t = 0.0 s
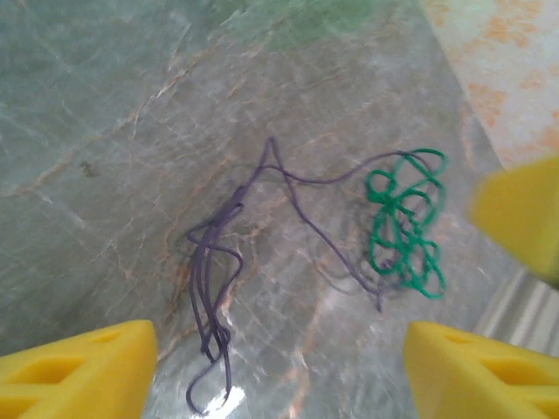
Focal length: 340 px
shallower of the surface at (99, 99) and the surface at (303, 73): The surface at (99, 99)
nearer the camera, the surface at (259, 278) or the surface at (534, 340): The surface at (259, 278)
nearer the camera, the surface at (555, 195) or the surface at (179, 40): The surface at (555, 195)
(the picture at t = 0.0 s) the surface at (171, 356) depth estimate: 15.2 cm
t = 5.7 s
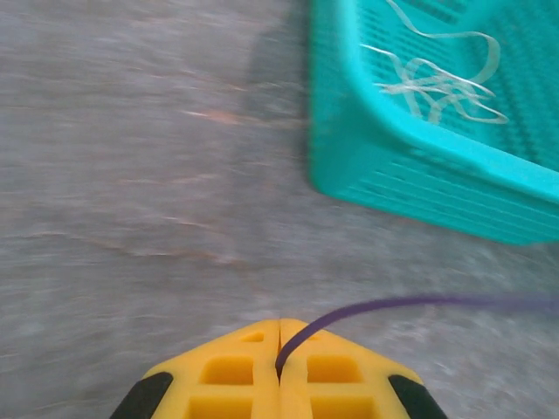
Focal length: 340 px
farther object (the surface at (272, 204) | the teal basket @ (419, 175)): The surface at (272, 204)
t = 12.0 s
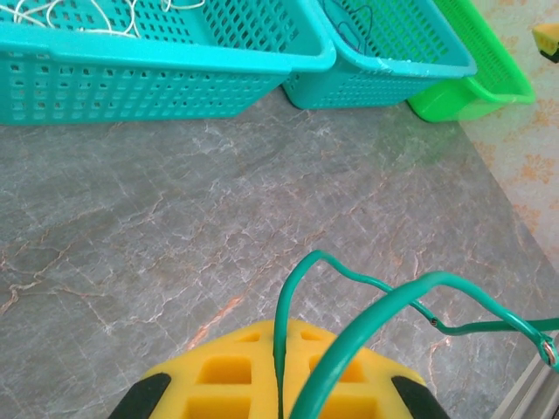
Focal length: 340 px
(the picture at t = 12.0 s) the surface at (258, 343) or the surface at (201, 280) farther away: The surface at (201, 280)
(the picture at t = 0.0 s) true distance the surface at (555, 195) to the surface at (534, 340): 31.6 cm
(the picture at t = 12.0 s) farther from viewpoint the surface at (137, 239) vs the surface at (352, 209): The surface at (352, 209)
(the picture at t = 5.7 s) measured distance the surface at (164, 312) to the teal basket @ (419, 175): 14.6 cm
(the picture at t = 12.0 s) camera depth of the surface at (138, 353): 20.3 cm
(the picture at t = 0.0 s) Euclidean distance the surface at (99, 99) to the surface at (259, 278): 11.8 cm
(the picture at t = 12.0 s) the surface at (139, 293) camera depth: 21.8 cm
